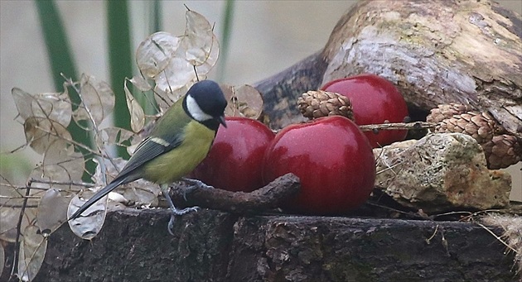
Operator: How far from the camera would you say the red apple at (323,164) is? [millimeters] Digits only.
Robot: 733
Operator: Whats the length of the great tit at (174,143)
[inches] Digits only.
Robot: 5.2
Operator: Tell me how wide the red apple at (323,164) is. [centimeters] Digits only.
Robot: 7.0
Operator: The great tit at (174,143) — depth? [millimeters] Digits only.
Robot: 779
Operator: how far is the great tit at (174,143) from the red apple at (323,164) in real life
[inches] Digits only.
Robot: 4.3
